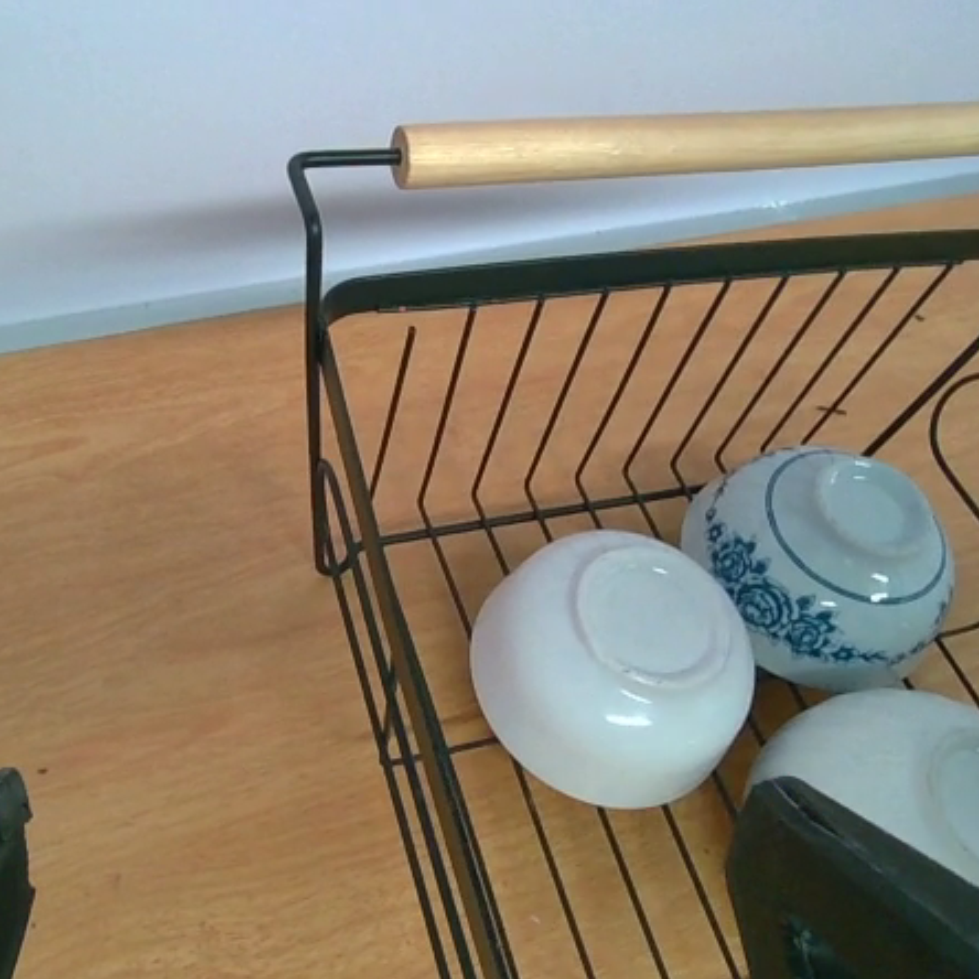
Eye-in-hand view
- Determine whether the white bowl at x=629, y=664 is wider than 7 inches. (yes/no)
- no
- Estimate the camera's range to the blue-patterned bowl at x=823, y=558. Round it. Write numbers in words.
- fourteen inches
